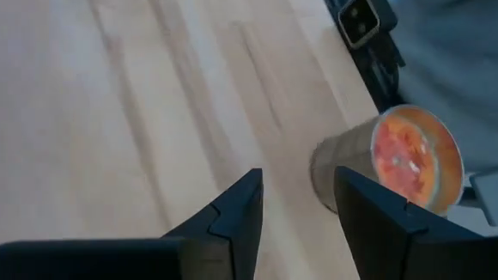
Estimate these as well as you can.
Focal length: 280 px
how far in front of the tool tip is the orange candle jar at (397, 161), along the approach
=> 6.8 cm.
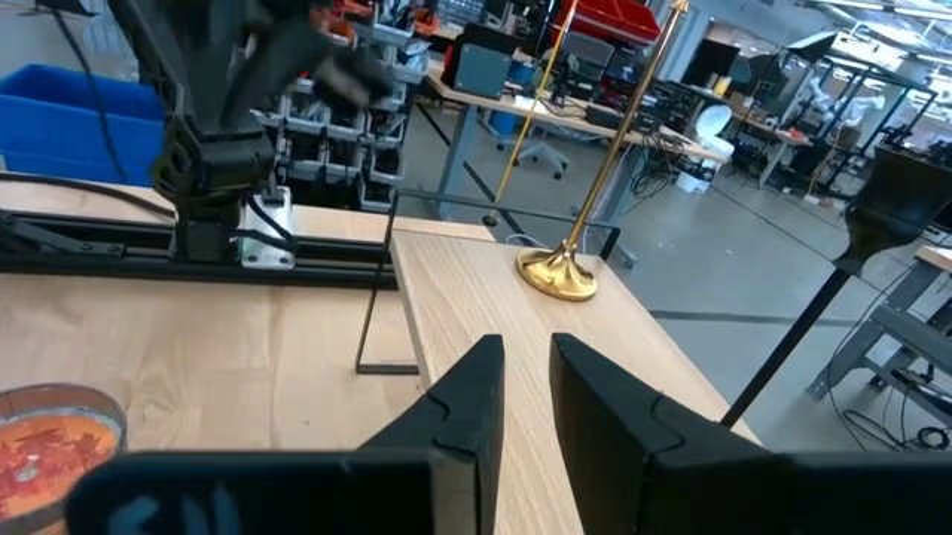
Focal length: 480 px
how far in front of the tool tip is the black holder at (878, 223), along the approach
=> 6.8 cm.
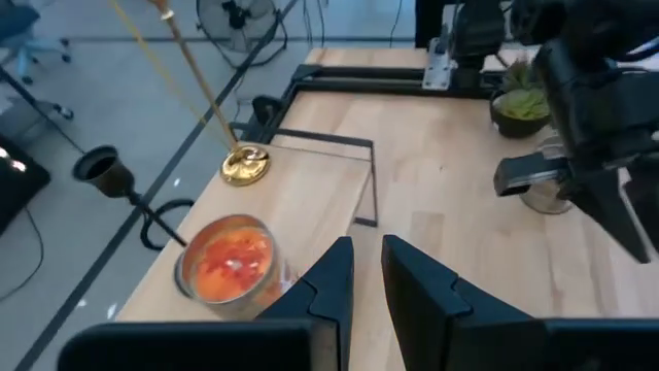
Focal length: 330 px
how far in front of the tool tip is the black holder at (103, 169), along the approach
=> 12.7 cm.
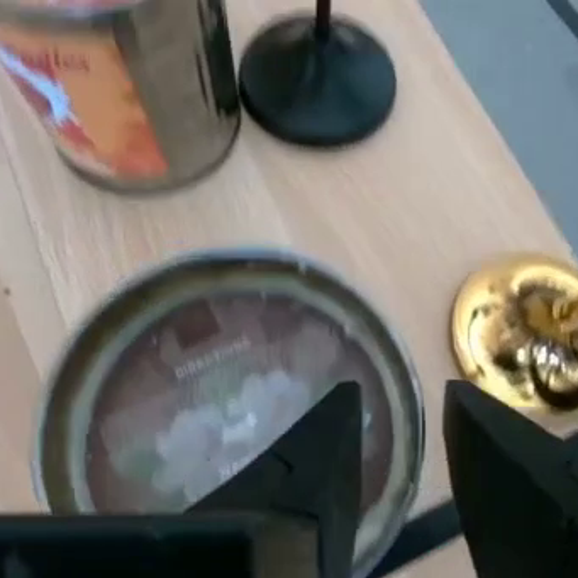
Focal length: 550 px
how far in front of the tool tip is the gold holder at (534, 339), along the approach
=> 8.5 cm.
